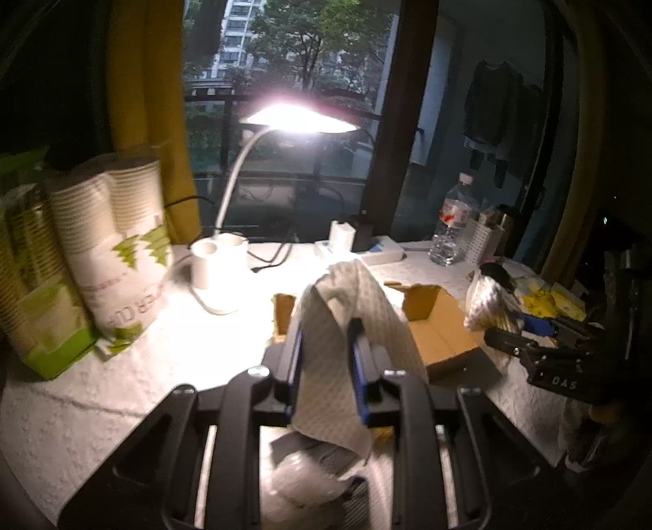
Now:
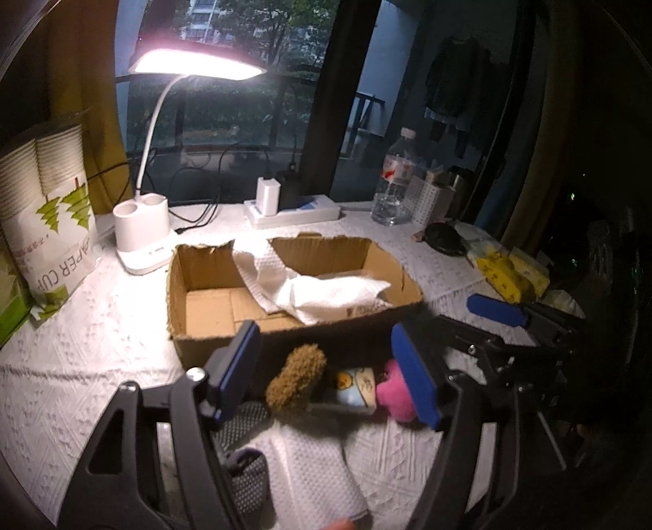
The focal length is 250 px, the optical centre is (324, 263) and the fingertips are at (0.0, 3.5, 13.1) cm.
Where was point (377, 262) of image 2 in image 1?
[445, 308]
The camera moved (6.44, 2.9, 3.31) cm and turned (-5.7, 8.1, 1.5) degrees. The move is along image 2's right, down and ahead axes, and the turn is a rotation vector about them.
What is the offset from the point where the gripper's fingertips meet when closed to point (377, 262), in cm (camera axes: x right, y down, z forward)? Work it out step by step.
In image 1: (445, 308)
Lens distortion: too large to triangulate
Estimated depth ≈ 34.2 cm
Right of the camera ≈ 7.5 cm
Down from the camera ≈ -0.1 cm
From the fingertips = (right, down, depth) - fingertips = (7.5, -0.1, 34.2) - (0.0, 3.5, 13.1) = (7.5, -3.6, 21.1) cm
Would closing now pinch that exact spot? no
